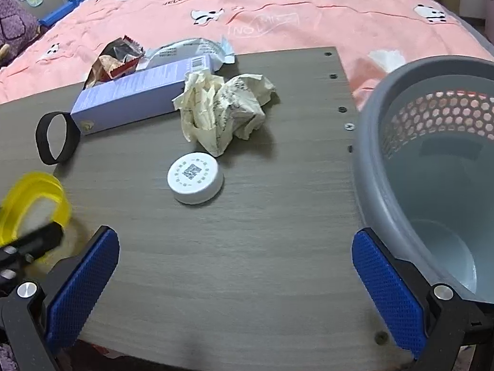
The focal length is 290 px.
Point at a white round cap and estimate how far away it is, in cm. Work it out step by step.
Position in the image: (196, 177)
Endpoints: (169, 189), (220, 168)
Apparent size = √((220 - 169)² + (189 - 168)²) = 55 px
True size ≈ 3.8 cm
Distance from the camera = focal length · true size / apparent size = 290 · 3.8 / 55 = 20.0 cm
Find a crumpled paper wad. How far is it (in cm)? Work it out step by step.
Position in the image: (224, 110)
Endpoints: (201, 147), (237, 75)
Apparent size = √((237 - 201)² + (147 - 75)²) = 80 px
True size ≈ 6.3 cm
Distance from the camera = focal length · true size / apparent size = 290 · 6.3 / 80 = 22.8 cm
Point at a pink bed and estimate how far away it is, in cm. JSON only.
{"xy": [284, 15], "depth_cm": 51.0}
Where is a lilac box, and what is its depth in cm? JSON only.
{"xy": [141, 98], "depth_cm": 26.4}
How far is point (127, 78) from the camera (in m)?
0.283
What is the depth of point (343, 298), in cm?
13.6
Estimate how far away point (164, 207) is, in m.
0.202
